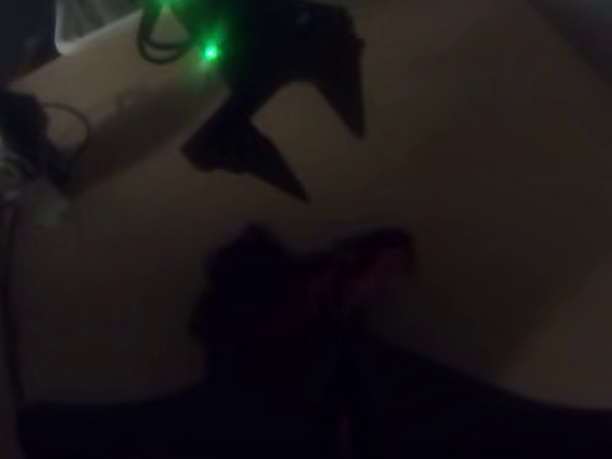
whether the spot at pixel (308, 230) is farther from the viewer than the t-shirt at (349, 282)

Yes

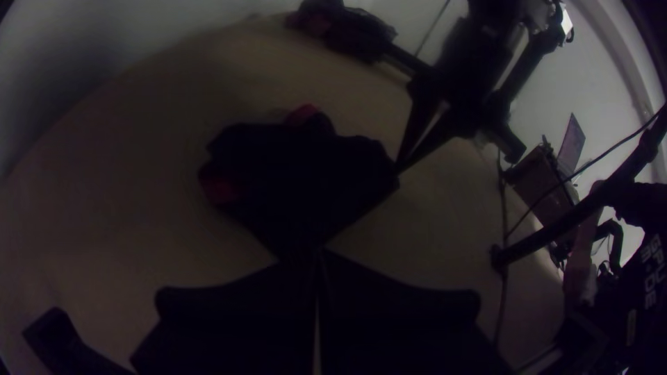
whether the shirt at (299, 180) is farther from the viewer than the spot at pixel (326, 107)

No

